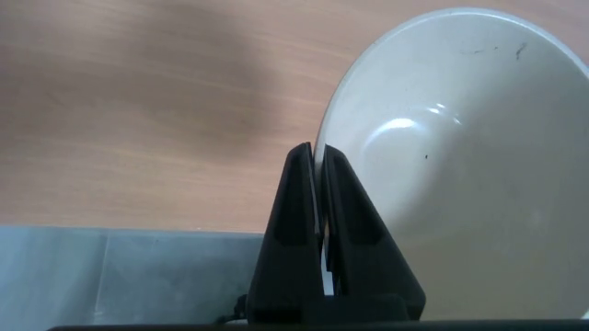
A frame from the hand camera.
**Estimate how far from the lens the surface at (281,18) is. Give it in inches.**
11.9 in.

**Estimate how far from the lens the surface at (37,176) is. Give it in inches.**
8.0 in.

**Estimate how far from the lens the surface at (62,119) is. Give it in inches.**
8.3 in.

